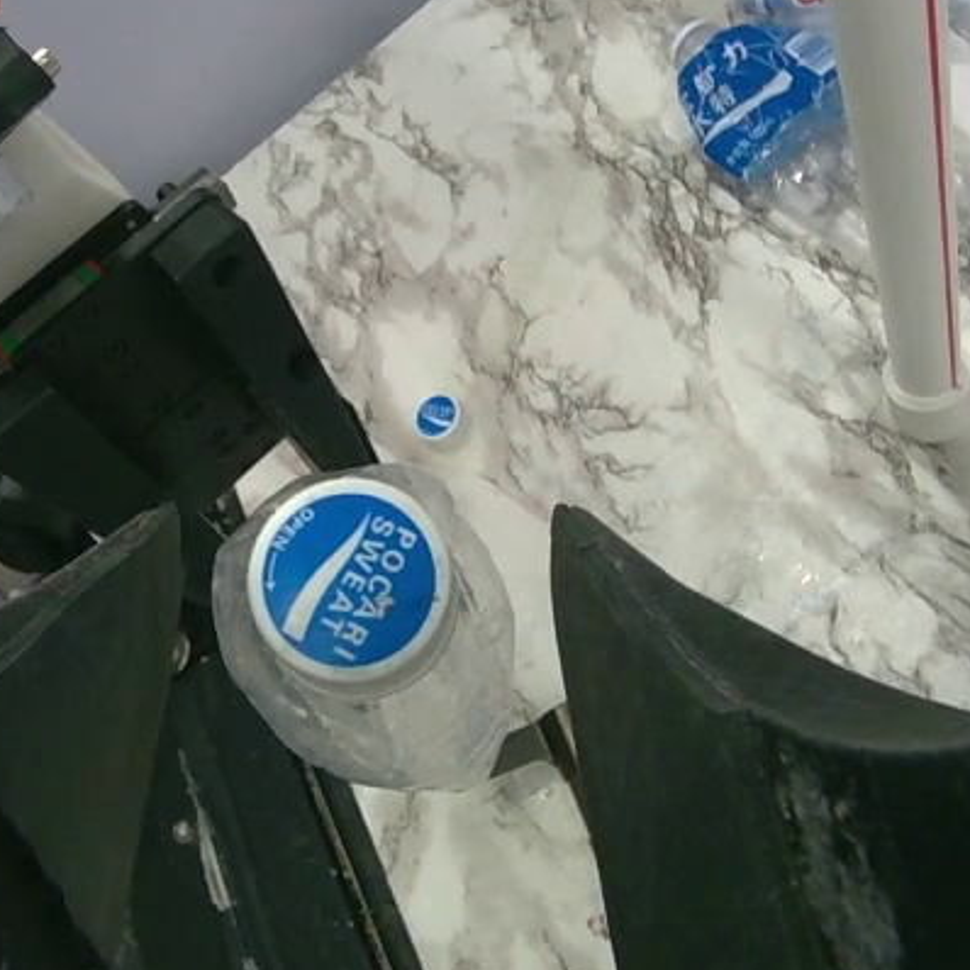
Q: lateral offset of the blue-labelled bottle at (x=759, y=81) from the end effector's fingertips.
Right by 0.194 m.
How far is the blue-labelled bottle at (x=759, y=81) beyond where the jaws currently end, along the gripper axis?
0.364 m.
What distance lies between the blue cap at (x=352, y=578) and the tips of the gripper?
0.017 m.
